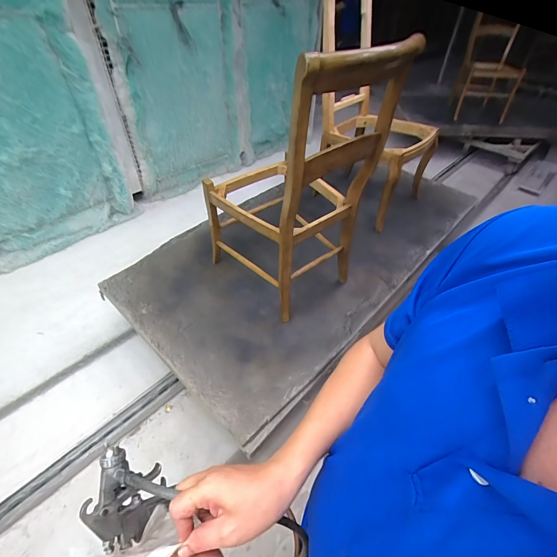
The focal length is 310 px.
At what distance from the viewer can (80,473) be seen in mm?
1201

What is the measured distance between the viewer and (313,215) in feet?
5.936

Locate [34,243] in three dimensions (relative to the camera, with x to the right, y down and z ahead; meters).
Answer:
(-1.599, -0.232, 2.027)

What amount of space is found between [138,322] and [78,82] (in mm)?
1418

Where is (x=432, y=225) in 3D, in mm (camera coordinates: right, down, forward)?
(894, -307, 1789)

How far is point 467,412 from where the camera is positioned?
0.205 metres

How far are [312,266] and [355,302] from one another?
0.894 feet

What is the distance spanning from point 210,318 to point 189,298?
0.451ft

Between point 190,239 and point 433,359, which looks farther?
point 190,239

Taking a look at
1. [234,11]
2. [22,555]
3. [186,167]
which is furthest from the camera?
[186,167]

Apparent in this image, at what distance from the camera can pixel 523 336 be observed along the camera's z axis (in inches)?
7.06

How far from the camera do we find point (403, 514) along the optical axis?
222mm

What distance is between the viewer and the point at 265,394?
107.7cm

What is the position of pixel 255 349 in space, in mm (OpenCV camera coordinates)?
(-89, 272, 1192)

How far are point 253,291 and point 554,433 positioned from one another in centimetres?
124.4

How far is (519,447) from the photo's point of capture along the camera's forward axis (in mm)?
165

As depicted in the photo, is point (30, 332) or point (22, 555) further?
point (30, 332)

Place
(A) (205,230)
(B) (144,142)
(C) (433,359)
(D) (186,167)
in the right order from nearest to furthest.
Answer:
(C) (433,359)
(A) (205,230)
(B) (144,142)
(D) (186,167)

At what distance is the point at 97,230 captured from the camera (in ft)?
7.350

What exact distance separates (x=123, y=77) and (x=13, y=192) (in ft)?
3.036

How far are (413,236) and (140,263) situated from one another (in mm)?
1446

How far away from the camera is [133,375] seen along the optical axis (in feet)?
4.875

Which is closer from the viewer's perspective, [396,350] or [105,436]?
[396,350]
